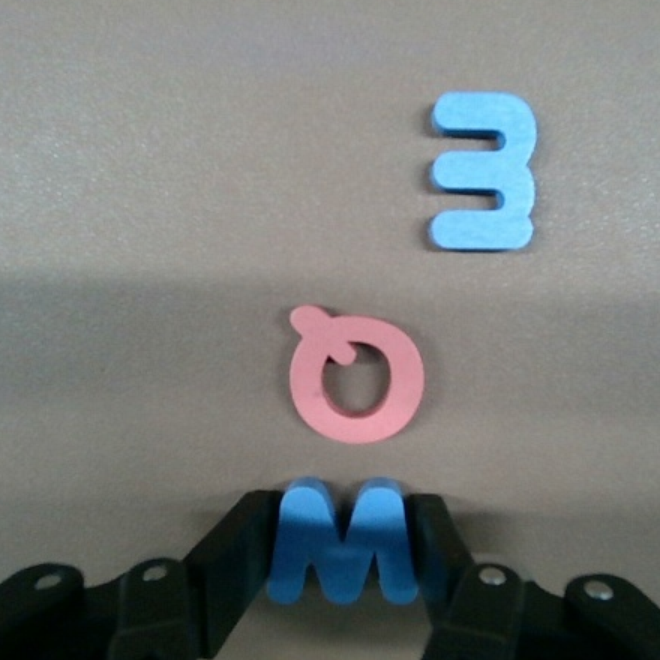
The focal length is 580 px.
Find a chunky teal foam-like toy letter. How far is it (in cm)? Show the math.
Location: (306, 537)
Endpoints: (275, 541), (408, 541)
Span in the image = 408 - 275 = 133 px
Actual span ≈ 3.4 cm
Depth = focal length · actual span / span in the image = 580 · 3.4 / 133 = 14.8 cm
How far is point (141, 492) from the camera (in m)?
0.150
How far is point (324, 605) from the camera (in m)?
0.154
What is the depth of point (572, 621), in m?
0.104
